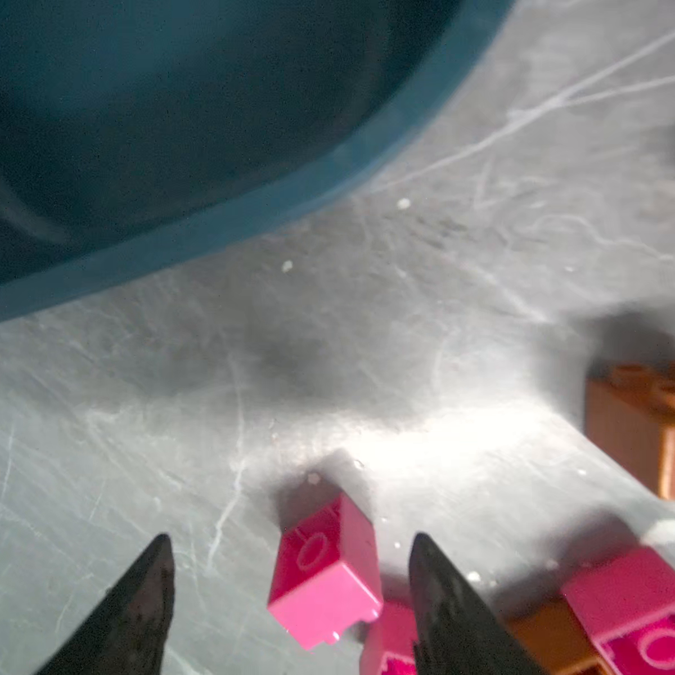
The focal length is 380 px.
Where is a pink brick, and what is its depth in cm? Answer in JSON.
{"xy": [325, 577], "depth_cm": 11.1}
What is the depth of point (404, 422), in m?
0.13
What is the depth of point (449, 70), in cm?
4.9
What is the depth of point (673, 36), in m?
0.10
